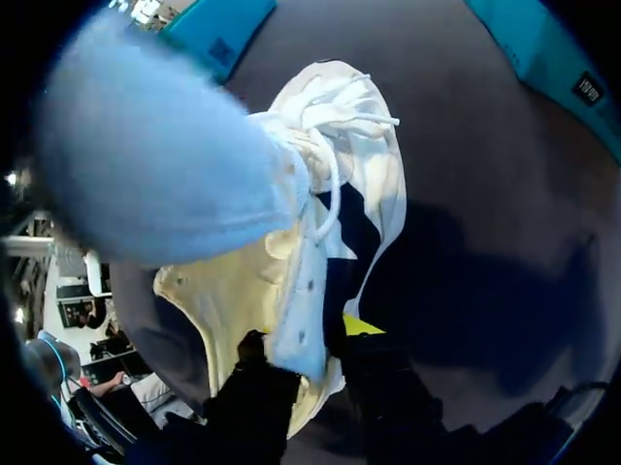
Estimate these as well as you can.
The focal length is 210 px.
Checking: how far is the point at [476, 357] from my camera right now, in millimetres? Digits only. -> 121
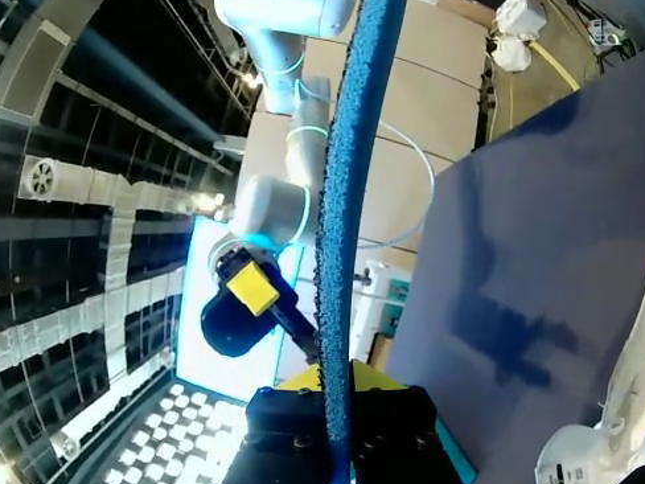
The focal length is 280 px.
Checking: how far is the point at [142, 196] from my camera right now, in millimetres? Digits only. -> 4685
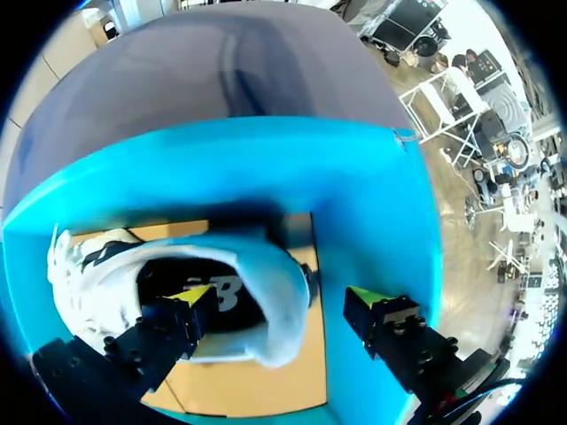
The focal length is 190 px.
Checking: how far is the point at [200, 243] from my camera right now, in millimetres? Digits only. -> 91
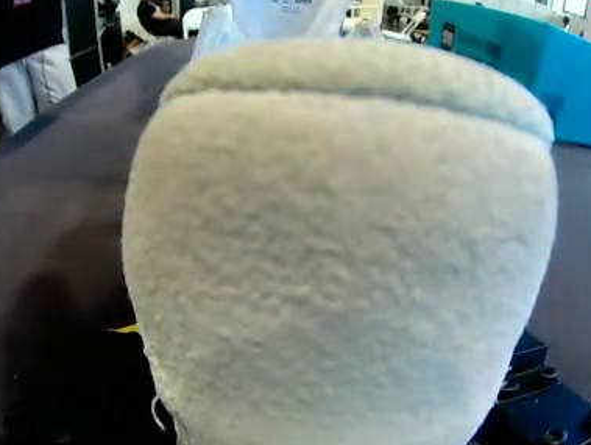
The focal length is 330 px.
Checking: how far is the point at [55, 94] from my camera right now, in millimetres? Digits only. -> 978
